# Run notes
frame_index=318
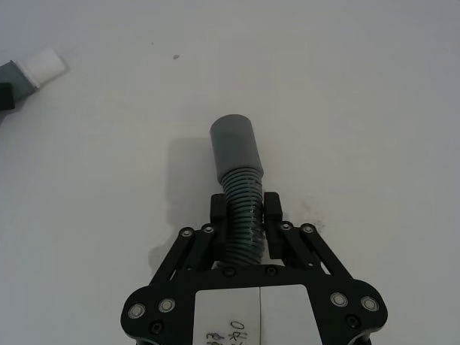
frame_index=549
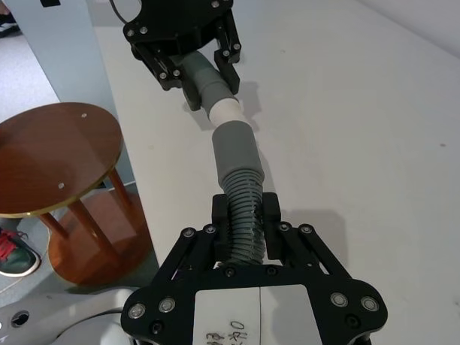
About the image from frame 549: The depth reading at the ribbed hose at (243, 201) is 0.171m.
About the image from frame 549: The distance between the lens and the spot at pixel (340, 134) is 0.330m.
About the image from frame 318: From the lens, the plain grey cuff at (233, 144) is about 0.177m away.
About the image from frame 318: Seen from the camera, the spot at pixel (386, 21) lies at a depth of 0.240m.
